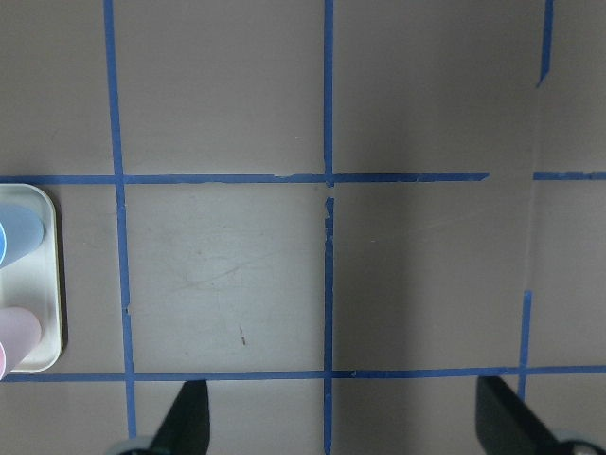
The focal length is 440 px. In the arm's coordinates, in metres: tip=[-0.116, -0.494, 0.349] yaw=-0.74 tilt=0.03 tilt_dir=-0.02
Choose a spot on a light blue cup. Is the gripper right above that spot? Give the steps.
Light blue cup: at (22, 229)
Spot straight below the gripper: (311, 249)
Gap right in the image ≈ -0.302 m
Gap up in the image ≈ 0.036 m
Image right, in the arm's axes = (cos(yaw), sin(yaw)) = (cos(-0.74), sin(-0.74)) = (0.738, -0.674)
Image up, in the arm's axes = (-sin(yaw), cos(yaw)) = (0.674, 0.738)
Move = gap right × image right + gap up × image up = -0.302 × (0.738, -0.674) + 0.036 × (0.674, 0.738) = (-0.199, 0.230) m
Target = tip + move = (-0.116, -0.494) + (-0.199, 0.230) = (-0.315, -0.264) m
Distance to move = √((-0.199)² + 0.230²) = 0.304 m
Lined up (within 0.02 m)? 0.304 ≥ 0.02, so no
